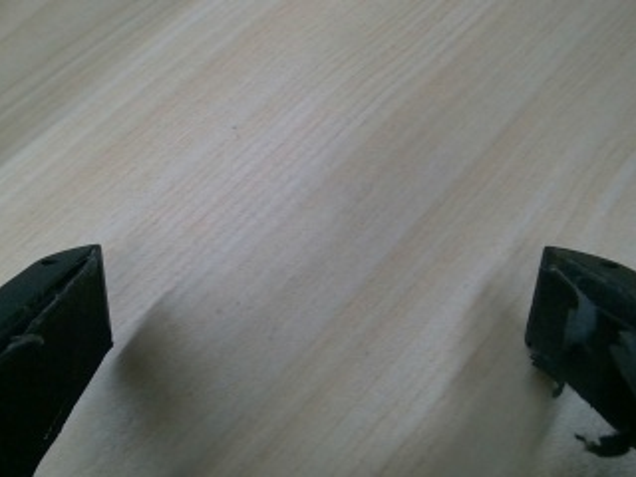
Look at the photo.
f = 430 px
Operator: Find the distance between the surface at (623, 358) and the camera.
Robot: Around 2.7 in.
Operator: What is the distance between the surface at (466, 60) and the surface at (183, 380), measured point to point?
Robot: Around 4.7 in.
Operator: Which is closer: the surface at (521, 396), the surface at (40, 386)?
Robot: The surface at (40, 386).
